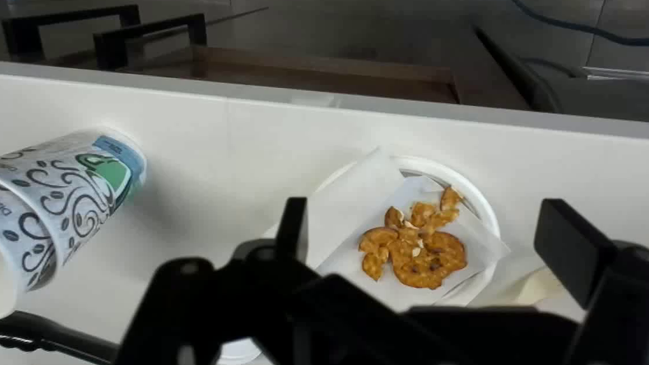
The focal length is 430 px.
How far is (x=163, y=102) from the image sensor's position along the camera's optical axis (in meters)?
0.332

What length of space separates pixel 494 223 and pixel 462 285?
0.064m

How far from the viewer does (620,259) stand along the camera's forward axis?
11.1 cm

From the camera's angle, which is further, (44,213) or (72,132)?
(72,132)

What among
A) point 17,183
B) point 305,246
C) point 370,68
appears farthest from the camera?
point 370,68

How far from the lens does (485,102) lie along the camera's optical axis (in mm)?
400

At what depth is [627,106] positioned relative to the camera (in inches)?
12.85

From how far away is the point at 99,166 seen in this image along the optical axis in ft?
1.013

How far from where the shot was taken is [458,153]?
0.986ft

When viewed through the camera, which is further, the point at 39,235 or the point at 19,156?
the point at 19,156

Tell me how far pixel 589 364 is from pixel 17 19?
566mm

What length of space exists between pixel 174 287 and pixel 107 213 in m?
0.240

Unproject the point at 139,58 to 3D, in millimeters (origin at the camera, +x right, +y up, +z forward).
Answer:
(-213, 143, 499)

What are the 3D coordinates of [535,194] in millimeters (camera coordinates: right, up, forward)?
(152, -9, 302)

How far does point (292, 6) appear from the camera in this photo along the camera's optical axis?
45.06 inches

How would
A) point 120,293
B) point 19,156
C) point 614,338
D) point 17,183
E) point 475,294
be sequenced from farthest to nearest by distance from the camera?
point 120,293 > point 475,294 > point 19,156 > point 17,183 > point 614,338

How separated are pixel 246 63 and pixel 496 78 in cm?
31.5

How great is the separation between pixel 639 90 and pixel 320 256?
1.001 feet

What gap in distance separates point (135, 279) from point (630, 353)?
1.427 feet

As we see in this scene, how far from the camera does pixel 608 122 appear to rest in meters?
0.290

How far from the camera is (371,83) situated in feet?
1.670

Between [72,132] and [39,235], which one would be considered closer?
[39,235]

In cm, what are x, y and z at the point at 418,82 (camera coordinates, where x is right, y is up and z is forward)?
(11.5, 12.2, 51.6)
